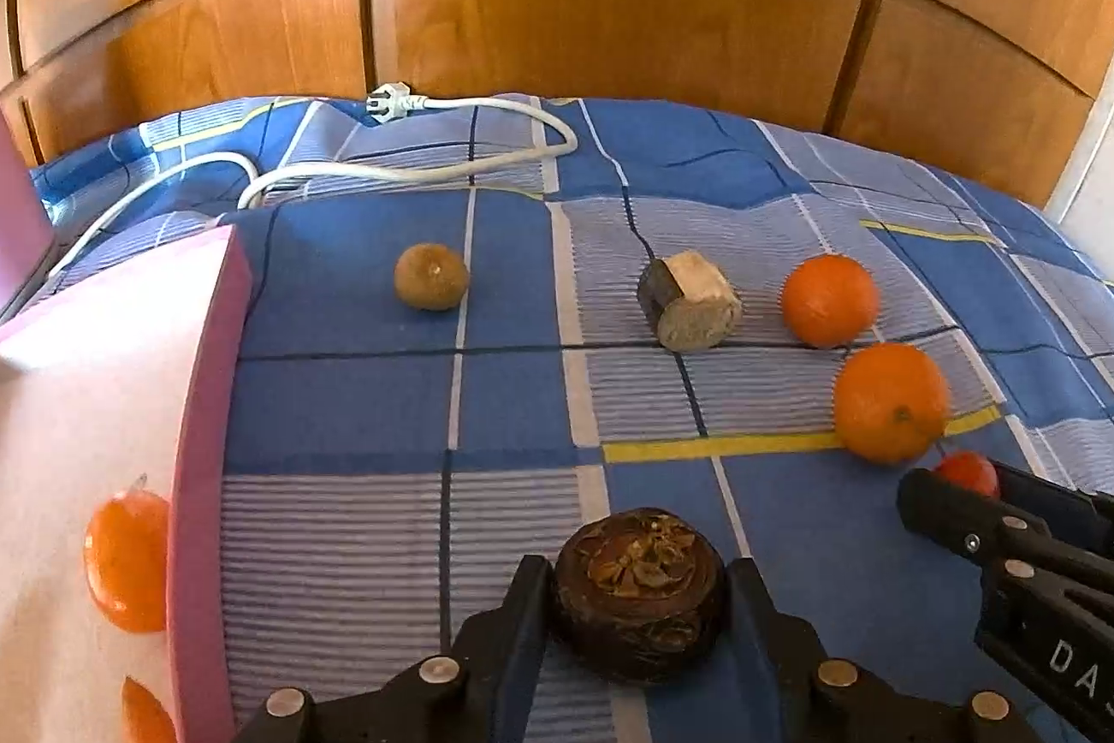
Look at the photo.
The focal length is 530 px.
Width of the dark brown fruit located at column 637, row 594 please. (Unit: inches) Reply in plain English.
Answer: Best guess: 1.5 inches.
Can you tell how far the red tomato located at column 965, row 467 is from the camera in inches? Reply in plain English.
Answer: That's 5.6 inches.
